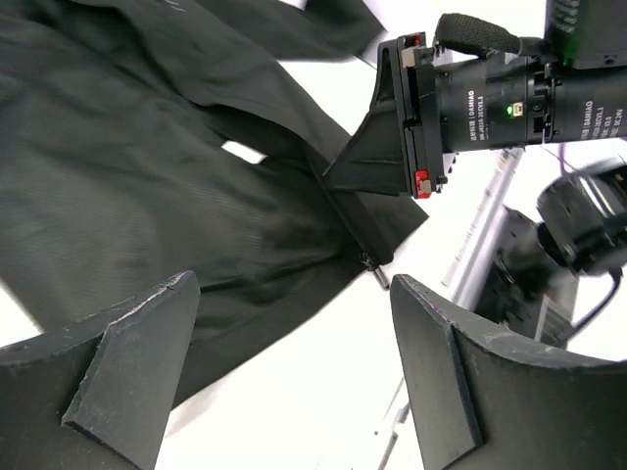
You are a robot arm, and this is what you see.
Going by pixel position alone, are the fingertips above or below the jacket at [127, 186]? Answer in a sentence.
The fingertips appear below the jacket at [127, 186] in the image.
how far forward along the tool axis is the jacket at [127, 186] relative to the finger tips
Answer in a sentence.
The along-axis distance from the fingertips to the jacket at [127, 186] works out to 13.4 centimeters.
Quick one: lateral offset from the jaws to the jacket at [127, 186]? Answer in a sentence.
The left-right offset of the jacket at [127, 186] with respect to the end effector is 13.2 centimeters left.
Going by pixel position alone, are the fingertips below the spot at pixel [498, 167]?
Yes.
